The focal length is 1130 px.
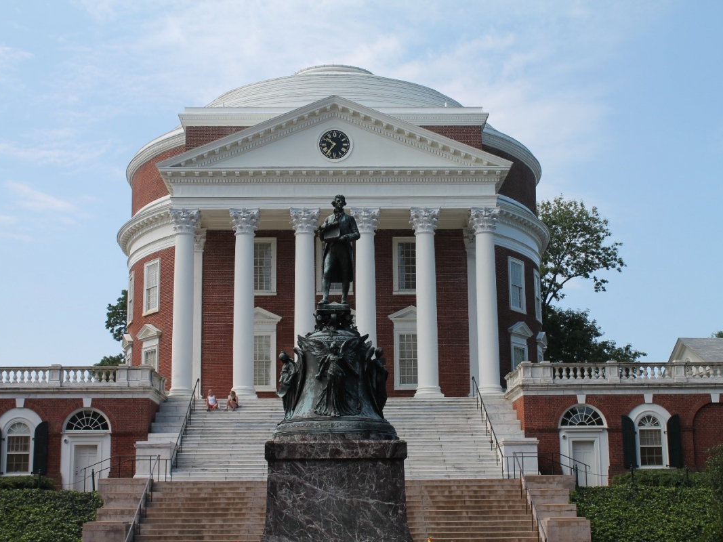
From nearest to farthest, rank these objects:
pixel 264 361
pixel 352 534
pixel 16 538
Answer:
pixel 352 534
pixel 16 538
pixel 264 361

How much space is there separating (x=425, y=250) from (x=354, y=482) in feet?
87.1

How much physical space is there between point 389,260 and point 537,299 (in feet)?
34.5

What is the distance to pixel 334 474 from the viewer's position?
58.1 ft

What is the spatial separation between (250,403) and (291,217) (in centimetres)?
762

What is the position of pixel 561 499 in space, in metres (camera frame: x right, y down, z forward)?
(5.34, 6.11, 30.10)

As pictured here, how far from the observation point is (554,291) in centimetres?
7027

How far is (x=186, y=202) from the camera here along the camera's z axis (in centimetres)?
4402

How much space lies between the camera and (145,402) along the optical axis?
126 feet

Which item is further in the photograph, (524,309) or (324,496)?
(524,309)

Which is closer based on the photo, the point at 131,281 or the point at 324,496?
the point at 324,496

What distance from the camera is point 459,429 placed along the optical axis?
38.3 meters

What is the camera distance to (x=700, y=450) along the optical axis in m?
38.8

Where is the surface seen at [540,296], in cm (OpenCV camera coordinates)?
(886, 126, 5578)

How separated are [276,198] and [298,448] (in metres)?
27.0

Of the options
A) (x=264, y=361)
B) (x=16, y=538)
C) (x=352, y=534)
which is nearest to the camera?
(x=352, y=534)

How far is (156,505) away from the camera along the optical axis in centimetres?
2987

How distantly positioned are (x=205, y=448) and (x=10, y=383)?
24.9ft

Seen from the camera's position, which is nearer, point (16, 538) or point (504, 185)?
point (16, 538)

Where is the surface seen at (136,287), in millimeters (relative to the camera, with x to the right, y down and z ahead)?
(-10766, 794, 53770)

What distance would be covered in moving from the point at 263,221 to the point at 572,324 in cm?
2921

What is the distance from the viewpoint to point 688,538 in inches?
1151

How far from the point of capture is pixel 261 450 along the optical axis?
118ft
